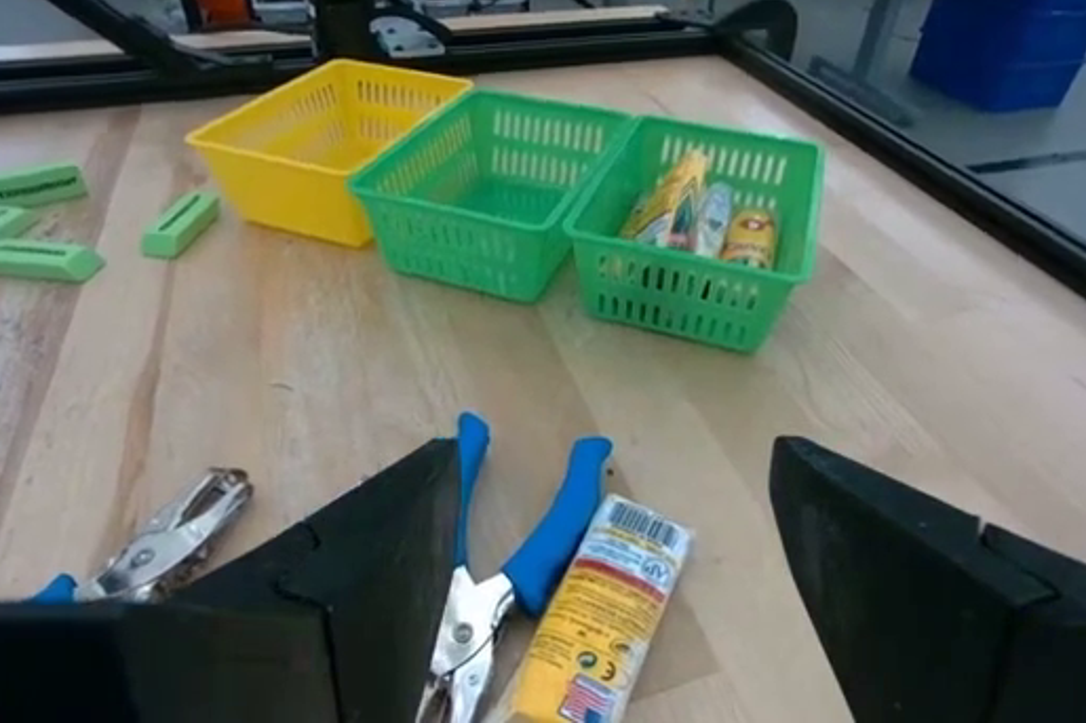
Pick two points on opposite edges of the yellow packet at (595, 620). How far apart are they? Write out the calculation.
Real size ≈ 3.2 cm
Edges: (551, 603), (647, 641)
Apparent size = √((647 − 551)² + (641 − 603)²) = 103 px
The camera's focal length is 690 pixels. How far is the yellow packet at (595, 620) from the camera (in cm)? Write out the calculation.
Depth = focal length × real size / apparent size = 690 × 3.2 / 103 = 21.4 cm
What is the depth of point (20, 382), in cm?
31.6
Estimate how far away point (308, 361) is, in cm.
33.1
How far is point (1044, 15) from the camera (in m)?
2.585
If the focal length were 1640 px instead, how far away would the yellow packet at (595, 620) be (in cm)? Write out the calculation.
Depth = focal length × real size / apparent size = 1640 × 3.2 / 103 = 51.0 cm
